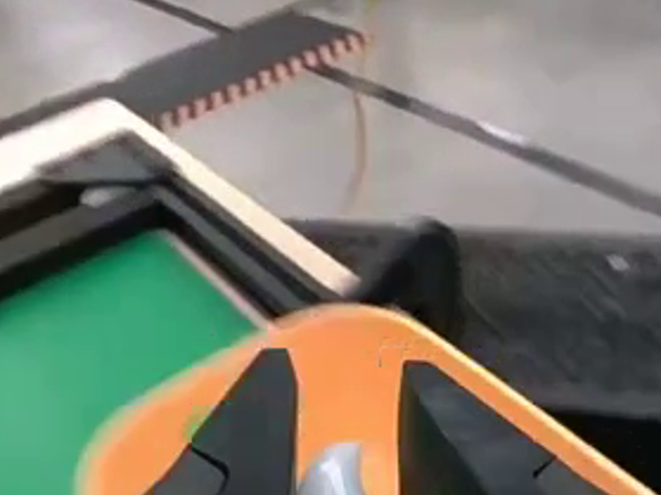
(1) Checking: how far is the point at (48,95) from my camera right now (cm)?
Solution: Close to 253.1cm.
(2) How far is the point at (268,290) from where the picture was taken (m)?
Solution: That's 0.324m.
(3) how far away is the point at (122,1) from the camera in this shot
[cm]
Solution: That's 324.8cm.
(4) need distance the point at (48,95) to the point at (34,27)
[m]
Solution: About 0.773m.
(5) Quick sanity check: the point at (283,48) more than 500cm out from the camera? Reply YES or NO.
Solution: NO
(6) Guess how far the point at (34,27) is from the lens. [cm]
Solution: It's roughly 312.4cm from the lens.
